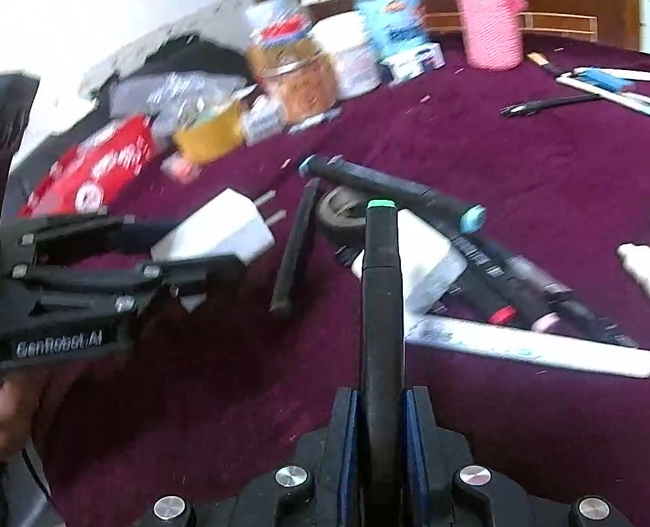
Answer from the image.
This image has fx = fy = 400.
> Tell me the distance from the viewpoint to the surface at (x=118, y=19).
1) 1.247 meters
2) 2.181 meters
1) 1.247 meters
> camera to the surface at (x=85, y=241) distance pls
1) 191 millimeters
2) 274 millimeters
1) 191 millimeters
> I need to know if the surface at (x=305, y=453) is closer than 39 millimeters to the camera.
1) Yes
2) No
2) No
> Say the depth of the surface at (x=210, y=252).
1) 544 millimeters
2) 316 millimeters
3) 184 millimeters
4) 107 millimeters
3) 184 millimeters
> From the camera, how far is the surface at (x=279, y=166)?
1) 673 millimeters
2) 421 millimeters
2) 421 millimeters
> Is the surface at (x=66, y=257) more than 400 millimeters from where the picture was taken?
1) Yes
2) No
2) No
